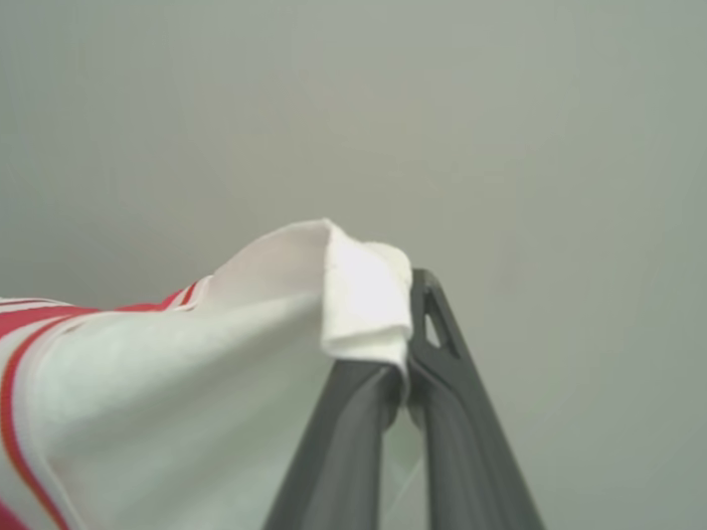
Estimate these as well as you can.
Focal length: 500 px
From the camera, how far is the spot at pixel (x=654, y=73)? Tell me briefly.
The spot at pixel (x=654, y=73) sits about 12.6in away.
how far away is the spot at pixel (x=644, y=226) from the spot at pixel (x=654, y=73)
Tell me briefly.
Best guess: 4.3in.
how far away is the spot at pixel (x=646, y=75) from the camera in this shot
Tell me briefly.
Somewhere near 12.7in.
Has the spot at pixel (x=379, y=114) got more than 6.7in of space between it and the camera? Reply YES or NO.
YES
How far is the spot at pixel (x=578, y=168) from where the picture was taken? Tell me briefly.
It's 13.9in away.
